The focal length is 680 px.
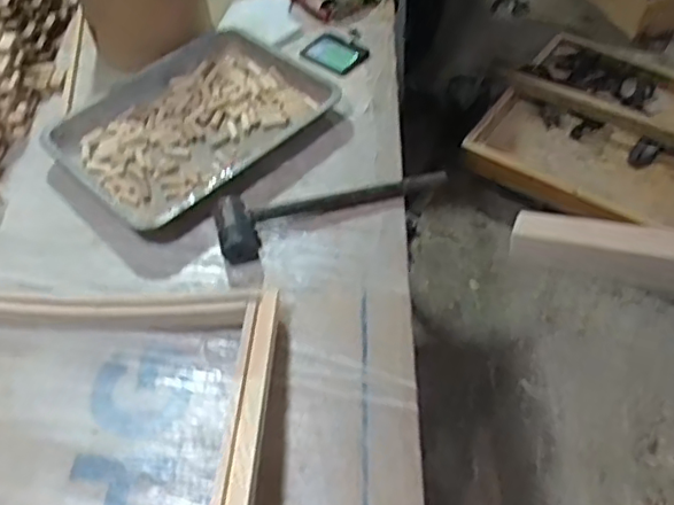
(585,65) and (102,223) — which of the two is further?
(585,65)

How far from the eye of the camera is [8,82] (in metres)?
1.013

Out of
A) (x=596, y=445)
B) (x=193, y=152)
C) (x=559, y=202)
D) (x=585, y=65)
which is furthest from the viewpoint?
(x=585, y=65)

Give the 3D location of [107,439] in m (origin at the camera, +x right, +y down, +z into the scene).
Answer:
(-0.254, 0.205, 0.757)

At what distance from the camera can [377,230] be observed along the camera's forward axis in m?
0.906

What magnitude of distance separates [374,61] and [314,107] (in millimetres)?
153

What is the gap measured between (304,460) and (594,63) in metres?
1.645

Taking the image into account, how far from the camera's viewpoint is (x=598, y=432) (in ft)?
5.094

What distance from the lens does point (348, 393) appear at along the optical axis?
79.1 cm

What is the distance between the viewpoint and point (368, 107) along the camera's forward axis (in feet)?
3.462

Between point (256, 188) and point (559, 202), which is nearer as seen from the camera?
point (256, 188)

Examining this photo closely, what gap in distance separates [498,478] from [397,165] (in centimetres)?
82.5

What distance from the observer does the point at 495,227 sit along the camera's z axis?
1902 millimetres

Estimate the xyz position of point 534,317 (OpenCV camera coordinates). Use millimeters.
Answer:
(487, 158, 1706)

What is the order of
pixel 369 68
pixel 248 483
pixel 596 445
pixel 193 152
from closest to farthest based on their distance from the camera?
pixel 248 483
pixel 193 152
pixel 369 68
pixel 596 445

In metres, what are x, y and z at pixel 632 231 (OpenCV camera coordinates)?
(0.228, -0.017, 0.533)

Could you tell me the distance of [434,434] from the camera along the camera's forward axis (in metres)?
1.578

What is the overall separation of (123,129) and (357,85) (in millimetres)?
376

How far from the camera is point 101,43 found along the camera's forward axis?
1104 millimetres

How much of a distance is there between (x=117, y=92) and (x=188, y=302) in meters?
0.410

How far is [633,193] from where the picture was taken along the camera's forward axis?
1721mm

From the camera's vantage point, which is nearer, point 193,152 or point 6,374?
point 6,374

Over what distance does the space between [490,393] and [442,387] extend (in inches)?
4.50
